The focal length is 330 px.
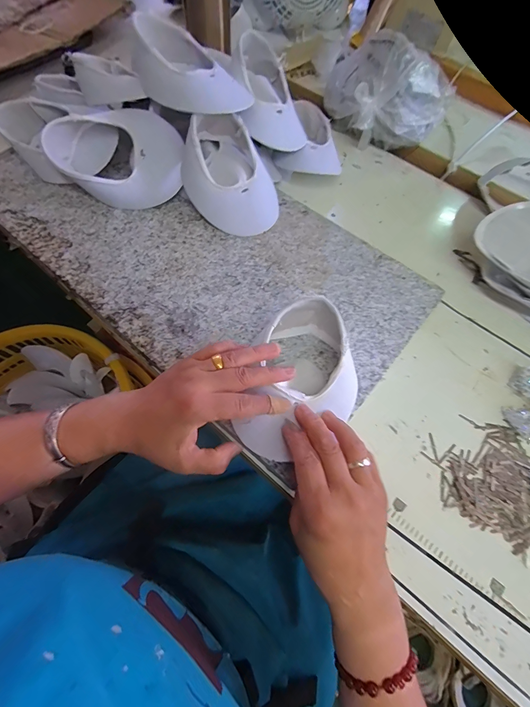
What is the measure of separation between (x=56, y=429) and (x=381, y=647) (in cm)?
30.6

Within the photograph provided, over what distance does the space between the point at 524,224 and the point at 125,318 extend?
1.606ft

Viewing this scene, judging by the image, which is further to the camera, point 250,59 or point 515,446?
point 250,59

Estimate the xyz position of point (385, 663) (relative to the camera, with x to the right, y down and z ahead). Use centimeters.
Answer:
(8.7, 22.5, 23.7)

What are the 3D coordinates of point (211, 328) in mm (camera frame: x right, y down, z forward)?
(-60, -27, 363)

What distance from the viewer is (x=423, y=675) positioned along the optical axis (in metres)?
0.83

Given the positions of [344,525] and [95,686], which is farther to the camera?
[344,525]

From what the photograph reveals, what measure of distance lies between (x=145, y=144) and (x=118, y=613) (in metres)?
0.48

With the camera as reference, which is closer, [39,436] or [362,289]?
[39,436]

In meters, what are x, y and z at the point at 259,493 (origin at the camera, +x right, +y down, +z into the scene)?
(-0.009, 0.236, 0.548)

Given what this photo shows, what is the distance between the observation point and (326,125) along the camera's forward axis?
521mm

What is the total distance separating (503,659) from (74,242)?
0.60 metres

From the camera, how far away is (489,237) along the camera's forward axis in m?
0.42

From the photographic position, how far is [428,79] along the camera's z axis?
479mm

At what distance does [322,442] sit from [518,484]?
0.22 meters

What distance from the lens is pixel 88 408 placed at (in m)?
0.29

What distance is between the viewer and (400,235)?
483 mm

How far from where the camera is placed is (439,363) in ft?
1.27

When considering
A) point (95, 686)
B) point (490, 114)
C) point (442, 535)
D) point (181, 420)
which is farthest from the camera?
point (490, 114)

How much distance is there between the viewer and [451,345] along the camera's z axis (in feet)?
1.30

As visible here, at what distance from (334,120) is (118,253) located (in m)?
0.44

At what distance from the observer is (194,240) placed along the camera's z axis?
0.42 meters

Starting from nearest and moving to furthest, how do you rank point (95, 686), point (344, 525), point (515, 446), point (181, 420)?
1. point (95, 686)
2. point (344, 525)
3. point (181, 420)
4. point (515, 446)
